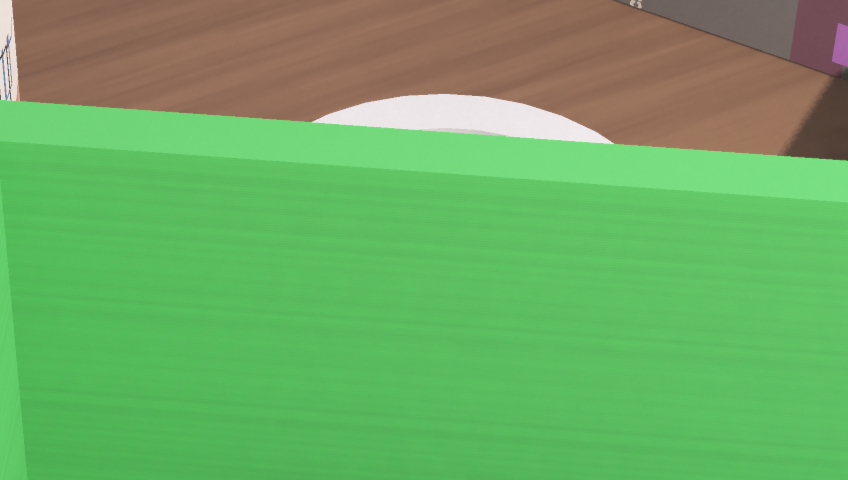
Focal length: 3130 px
If I'm looking through this camera, how far away is the spot at pixel 91,431 (cm)?

54.9

Estimate how far from the lens the spot at pixel 344,149 is. (Unit: cm)

50.2

I'm trying to tell which is farther from the camera, the spot at pixel 690,189 or the spot at pixel 771,74.

spot at pixel 771,74

Work out how far the spot at pixel 22,226 is from the camera's viewpoint. (Unit: cm)

51.4

Estimate the camera's range to the spot at pixel 59,321. (Unit: cm)

52.9

Estimate the distance between the camera and the spot at pixel 383,406. (Unit: cm)

53.9

Give the 3D distance separating the spot at pixel 383,406 and the spot at pixel 771,74. (Unit: cm)

19.2

